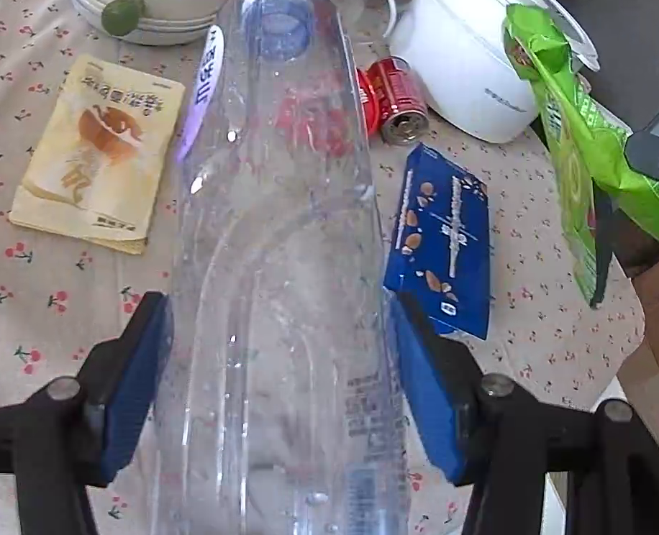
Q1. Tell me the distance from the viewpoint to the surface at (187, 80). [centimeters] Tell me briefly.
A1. Relative to the camera, the surface at (187, 80) sits at a depth of 35.0 cm.

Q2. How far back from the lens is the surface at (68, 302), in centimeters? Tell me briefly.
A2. In camera coordinates, the surface at (68, 302) has a depth of 22.3 cm.

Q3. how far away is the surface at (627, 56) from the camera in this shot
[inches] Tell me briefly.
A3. The distance between the lens and the surface at (627, 56) is 22.4 in.

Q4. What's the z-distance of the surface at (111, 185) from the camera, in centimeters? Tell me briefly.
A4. The surface at (111, 185) is at a depth of 26.4 cm.

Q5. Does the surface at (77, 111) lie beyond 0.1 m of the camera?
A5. Yes.

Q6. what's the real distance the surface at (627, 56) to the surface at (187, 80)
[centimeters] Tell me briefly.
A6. The real-world distance between the surface at (627, 56) and the surface at (187, 80) is approximately 70.7 cm.

